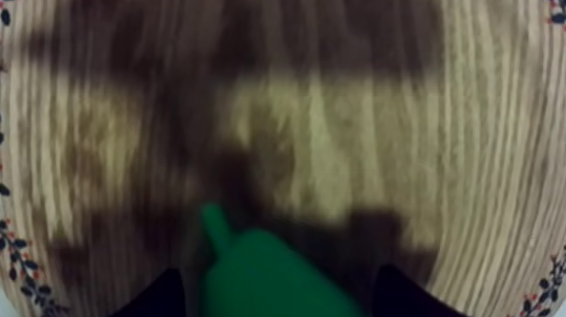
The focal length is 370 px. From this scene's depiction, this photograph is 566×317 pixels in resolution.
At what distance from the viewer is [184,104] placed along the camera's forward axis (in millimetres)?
134

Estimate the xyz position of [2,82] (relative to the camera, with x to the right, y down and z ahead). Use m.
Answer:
(-0.123, -0.033, 0.125)

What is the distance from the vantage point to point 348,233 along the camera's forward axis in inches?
5.70

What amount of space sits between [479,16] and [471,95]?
0.107 feet

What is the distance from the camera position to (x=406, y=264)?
147 mm

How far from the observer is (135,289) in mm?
150

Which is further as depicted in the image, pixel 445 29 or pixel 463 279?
pixel 463 279

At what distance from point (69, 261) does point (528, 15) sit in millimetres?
229

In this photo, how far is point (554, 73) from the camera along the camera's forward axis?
125 millimetres

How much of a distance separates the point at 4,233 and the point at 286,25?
0.160m

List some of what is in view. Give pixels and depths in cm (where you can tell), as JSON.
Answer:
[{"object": "board", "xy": [352, 127], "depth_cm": 13.6}, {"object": "pear", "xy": [271, 284]}]

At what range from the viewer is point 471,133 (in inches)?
5.29

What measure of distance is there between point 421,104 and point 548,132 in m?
0.064

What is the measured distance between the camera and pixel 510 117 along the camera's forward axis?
0.133 metres

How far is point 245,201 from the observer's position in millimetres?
142

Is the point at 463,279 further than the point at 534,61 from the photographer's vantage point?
Yes

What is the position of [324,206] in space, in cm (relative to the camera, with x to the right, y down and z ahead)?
(1.6, 1.9, 14.2)
